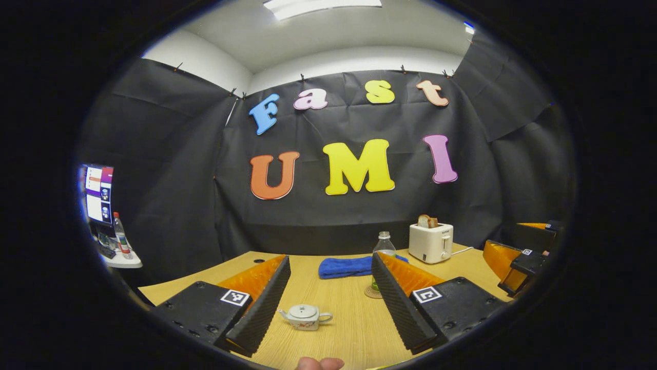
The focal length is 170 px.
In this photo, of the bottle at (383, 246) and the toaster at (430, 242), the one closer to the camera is the bottle.
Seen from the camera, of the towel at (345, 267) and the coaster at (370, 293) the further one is the towel.
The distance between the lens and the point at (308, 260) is sixty-seven centimetres.
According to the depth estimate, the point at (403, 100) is seventy-eight centimetres from the camera.
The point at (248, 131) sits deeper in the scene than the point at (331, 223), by nineteen centimetres.
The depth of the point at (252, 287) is eight centimetres.
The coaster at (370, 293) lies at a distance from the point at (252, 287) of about forty centimetres.
